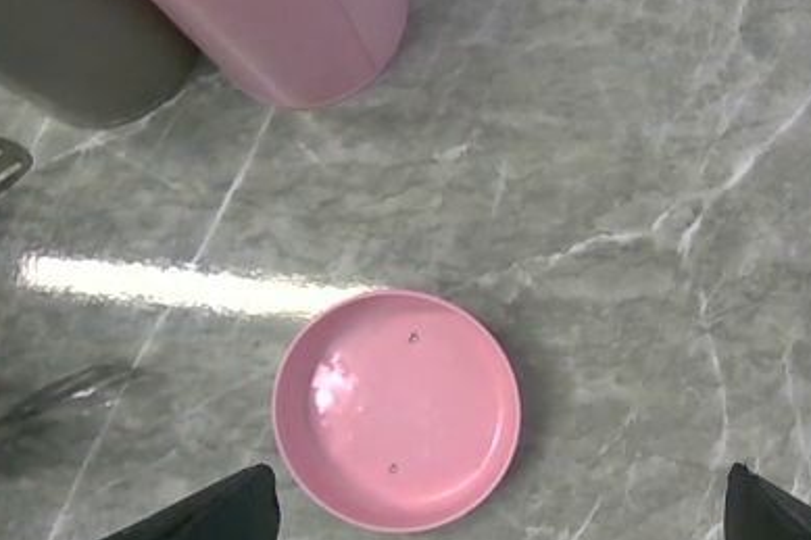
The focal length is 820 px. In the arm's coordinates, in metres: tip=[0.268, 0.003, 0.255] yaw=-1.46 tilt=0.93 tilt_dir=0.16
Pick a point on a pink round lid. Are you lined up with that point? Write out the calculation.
Pink round lid: pixel (395, 395)
Going straight down, the gripper lands at: (553, 449)
Gap right in the image ≈ -0.075 m
Gap up in the image ≈ 0.025 m
Image right, in the arm's axes = (cos(yaw), sin(yaw)) = (cos(-1.46), sin(-1.46)) = (0.111, -0.994)
Image up, in the arm's axes = (-sin(yaw), cos(yaw)) = (0.994, 0.111)
Move = gap right × image right + gap up × image up = -0.075 × (0.111, -0.994) + 0.025 × (0.994, 0.111) = (0.017, 0.077) m
New position = tip + move = (0.268, 0.003) + (0.017, 0.077) = (0.285, 0.080) m
Length of the move = √(0.017² + 0.077²) = 0.079 m
Lined up (within 0.02 m)? 0.079 ≥ 0.02, so no
